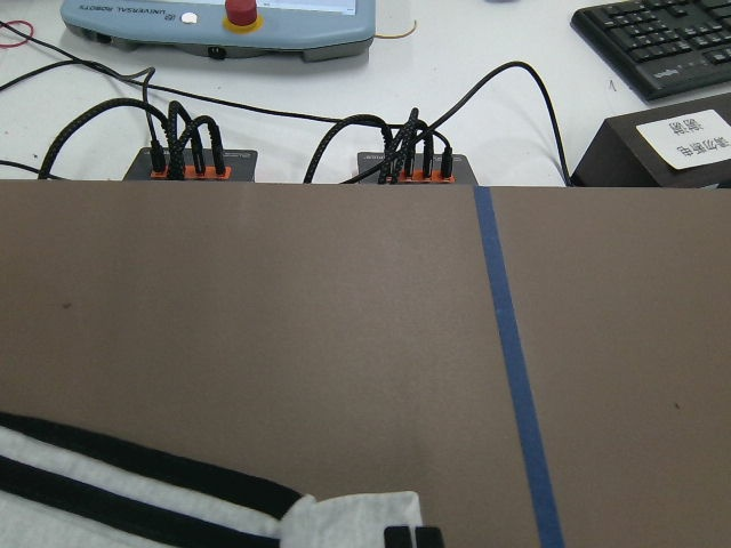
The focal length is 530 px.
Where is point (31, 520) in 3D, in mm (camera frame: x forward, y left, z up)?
(203, 130, -96)

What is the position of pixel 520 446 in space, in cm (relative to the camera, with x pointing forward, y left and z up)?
(23.5, -6.8, -7.8)

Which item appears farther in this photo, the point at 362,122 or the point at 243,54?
the point at 243,54

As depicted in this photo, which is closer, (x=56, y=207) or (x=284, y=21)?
(x=56, y=207)

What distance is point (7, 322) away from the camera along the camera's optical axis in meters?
0.247

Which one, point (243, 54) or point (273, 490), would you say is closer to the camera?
point (273, 490)

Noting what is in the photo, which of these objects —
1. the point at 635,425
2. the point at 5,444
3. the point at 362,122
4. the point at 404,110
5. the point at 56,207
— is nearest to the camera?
the point at 5,444

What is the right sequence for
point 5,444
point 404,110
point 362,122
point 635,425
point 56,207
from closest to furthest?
1. point 5,444
2. point 635,425
3. point 56,207
4. point 362,122
5. point 404,110

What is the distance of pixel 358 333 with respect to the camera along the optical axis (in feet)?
0.847

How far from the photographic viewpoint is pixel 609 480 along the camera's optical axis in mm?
231

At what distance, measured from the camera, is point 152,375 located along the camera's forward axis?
0.239 meters

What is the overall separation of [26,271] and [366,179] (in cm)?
23.3

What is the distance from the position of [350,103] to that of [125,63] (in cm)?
22.0

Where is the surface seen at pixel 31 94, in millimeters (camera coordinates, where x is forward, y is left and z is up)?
(477, 304, 162)

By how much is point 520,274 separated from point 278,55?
36.9 centimetres

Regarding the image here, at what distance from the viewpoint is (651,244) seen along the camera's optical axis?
11.93 inches

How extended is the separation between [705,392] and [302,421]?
0.641ft

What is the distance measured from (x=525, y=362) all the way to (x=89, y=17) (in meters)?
0.495

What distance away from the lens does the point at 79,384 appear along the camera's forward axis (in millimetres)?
234

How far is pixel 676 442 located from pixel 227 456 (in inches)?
7.95

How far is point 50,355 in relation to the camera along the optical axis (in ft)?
0.788

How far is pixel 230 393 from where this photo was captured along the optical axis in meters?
0.238

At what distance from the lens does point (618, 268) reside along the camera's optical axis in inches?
11.50
